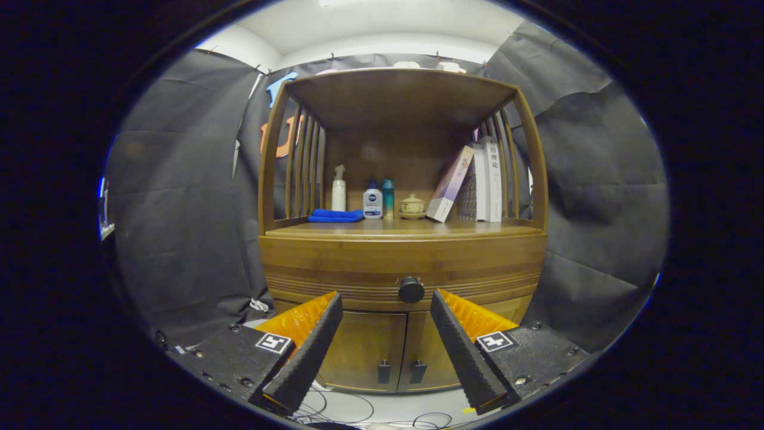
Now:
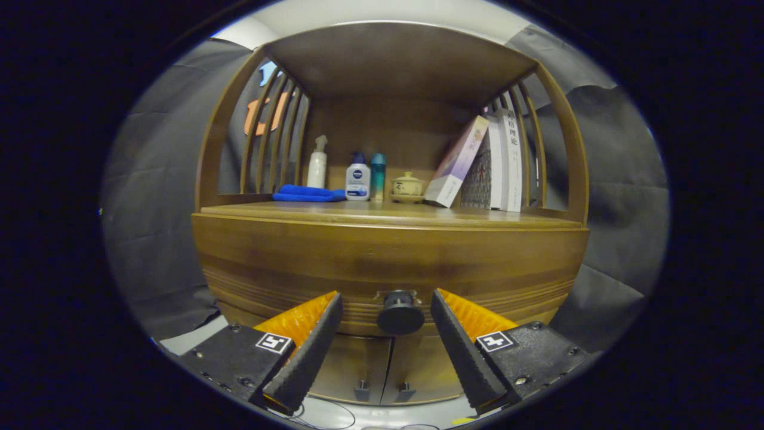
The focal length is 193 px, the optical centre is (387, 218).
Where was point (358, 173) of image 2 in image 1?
[372, 197]
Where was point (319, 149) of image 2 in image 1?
[338, 177]
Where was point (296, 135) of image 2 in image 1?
[319, 164]
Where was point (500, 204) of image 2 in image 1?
[485, 216]
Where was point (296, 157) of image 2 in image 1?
[320, 183]
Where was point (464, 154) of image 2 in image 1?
[454, 180]
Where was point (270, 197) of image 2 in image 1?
[306, 219]
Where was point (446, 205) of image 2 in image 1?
[442, 221]
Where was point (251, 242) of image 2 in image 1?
[314, 253]
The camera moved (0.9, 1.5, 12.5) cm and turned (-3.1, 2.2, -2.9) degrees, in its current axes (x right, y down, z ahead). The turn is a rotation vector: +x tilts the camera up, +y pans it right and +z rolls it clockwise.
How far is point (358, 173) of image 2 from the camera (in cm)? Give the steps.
In image 1: (372, 197)
Lens distortion: too large to triangulate
Depth ≈ 44.5 cm
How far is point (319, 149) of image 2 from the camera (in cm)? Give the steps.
In image 1: (338, 177)
Lens distortion: too large to triangulate
Depth ≈ 45.2 cm
